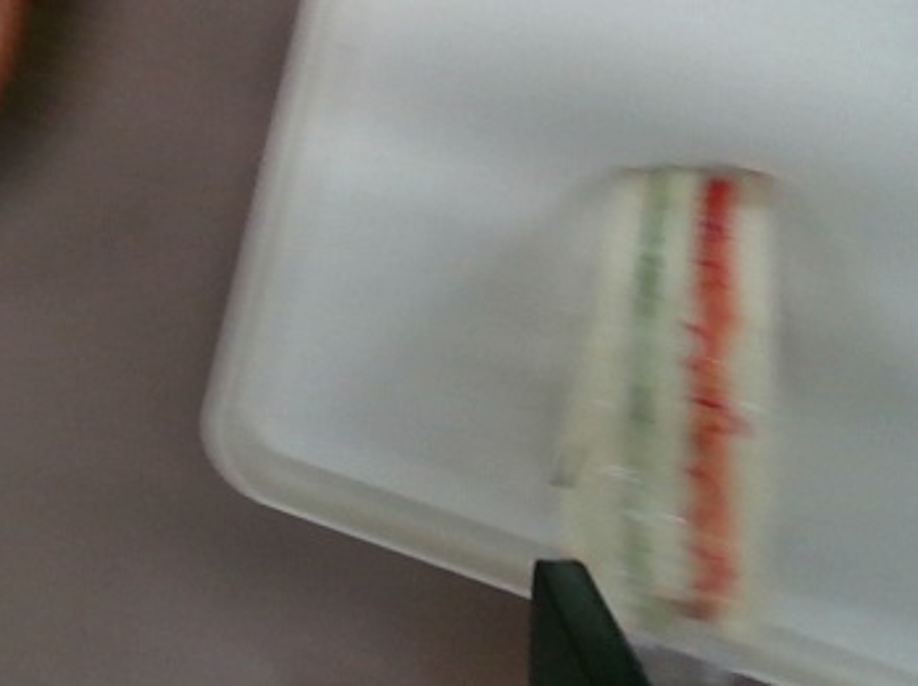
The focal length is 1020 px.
How far do I need to slide sideways to line up with the tray near (466, 24)? -> Roughly 63 mm right.
how far forward along the tool axis is the tray near (466, 24) relative to the finger tips -> 191 mm forward.
In the gripper frame, how far must I translate up or down so I'm aligned with the tray near (466, 24)? -> About 95 mm up.
